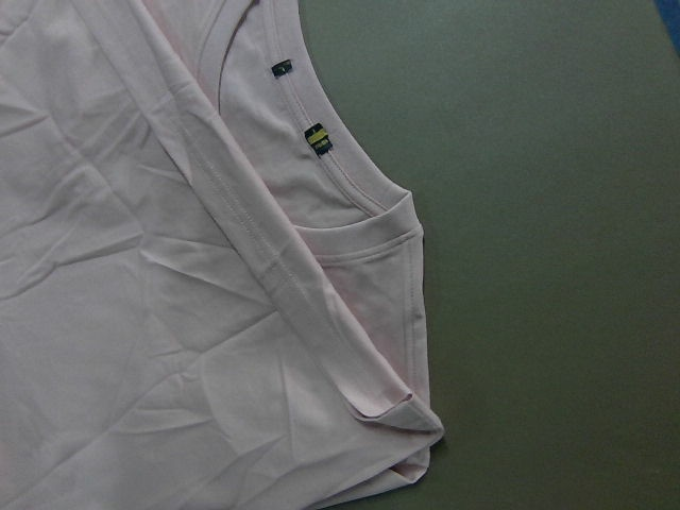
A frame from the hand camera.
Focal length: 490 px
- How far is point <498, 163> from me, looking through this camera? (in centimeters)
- 27 centimeters
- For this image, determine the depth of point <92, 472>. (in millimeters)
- 333 millimeters
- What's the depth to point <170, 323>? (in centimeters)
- 32 centimeters
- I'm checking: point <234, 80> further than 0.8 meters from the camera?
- no
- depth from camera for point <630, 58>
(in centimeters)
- 25 centimeters
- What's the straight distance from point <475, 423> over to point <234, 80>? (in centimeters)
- 25 centimeters
